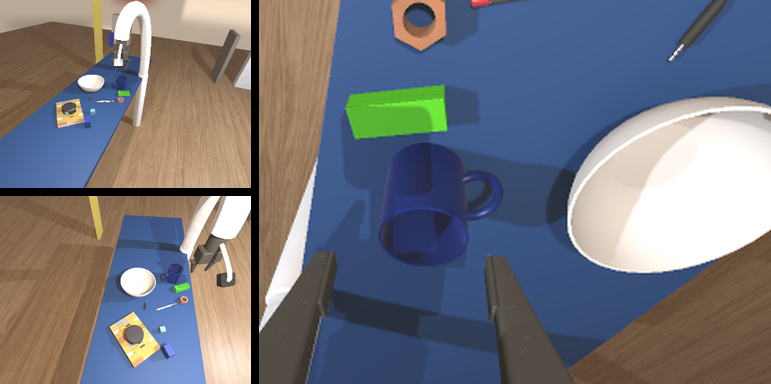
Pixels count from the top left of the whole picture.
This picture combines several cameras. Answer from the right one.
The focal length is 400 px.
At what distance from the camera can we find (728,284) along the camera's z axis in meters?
1.82

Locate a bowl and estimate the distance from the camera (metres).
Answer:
(689, 182), 0.464 metres

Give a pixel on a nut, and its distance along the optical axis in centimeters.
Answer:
[411,30], 30.6 centimeters

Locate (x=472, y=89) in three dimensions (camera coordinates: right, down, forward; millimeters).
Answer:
(-41, -90, 362)

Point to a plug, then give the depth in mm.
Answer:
(700, 24), 350 mm

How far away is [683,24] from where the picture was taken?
356mm

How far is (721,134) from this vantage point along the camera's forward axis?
1.386 ft

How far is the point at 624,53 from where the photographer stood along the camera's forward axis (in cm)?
36.4

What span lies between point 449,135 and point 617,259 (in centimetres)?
22.1

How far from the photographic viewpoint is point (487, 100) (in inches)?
14.62

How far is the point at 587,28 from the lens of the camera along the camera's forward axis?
0.34 meters

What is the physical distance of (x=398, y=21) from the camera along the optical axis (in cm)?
29.3

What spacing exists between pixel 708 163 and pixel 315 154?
3.377ft

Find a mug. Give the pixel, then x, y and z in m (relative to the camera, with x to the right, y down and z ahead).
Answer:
(436, 189), at (-0.071, -0.002, 0.343)

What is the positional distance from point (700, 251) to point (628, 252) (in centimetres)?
6.7

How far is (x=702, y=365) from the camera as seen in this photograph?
234.8cm

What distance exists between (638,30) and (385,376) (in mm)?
724

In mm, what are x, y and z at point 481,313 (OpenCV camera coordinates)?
(-58, 191, 612)

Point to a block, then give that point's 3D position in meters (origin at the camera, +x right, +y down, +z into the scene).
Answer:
[398, 112], at (-0.103, -0.069, 0.337)
